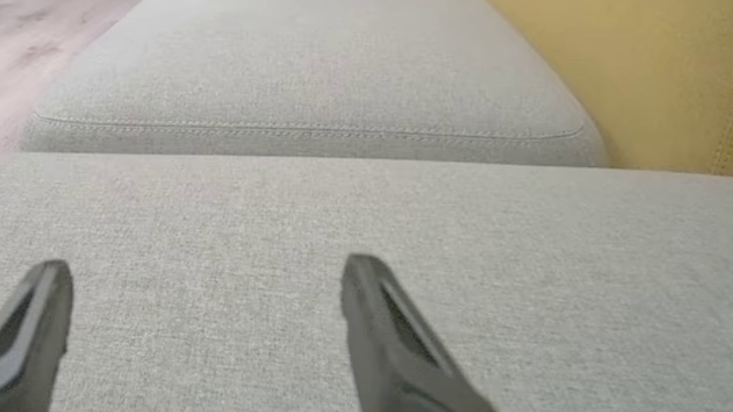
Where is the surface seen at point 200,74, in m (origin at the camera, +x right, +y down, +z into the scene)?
(-0.159, -0.129, 0.639)

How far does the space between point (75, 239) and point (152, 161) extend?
0.129 metres

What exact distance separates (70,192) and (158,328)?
0.143 meters

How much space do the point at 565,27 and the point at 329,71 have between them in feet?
1.159

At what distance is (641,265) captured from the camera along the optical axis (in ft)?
1.131

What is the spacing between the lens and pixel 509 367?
26.3 cm

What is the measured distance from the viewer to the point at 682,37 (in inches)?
25.31

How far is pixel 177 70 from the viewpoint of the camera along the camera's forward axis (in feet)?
2.105

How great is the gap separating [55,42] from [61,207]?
1936mm

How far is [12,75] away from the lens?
1690 millimetres

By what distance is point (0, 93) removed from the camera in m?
1.568

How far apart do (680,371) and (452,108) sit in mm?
381

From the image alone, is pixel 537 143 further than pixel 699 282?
Yes

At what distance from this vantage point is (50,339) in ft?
0.281

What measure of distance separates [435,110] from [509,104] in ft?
0.234

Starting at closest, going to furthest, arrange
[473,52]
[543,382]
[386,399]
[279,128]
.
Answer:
[386,399]
[543,382]
[279,128]
[473,52]

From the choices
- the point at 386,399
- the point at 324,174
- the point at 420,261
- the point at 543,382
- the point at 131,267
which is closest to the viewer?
the point at 386,399

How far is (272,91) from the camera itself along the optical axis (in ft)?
2.038

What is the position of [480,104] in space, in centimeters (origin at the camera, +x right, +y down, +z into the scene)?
(9.6, -9.0, 63.5)

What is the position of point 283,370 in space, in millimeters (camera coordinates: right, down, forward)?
(-30, 60, 244)

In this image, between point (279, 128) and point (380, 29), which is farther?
point (380, 29)

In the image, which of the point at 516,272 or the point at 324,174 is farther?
the point at 324,174

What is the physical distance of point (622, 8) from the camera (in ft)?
2.440
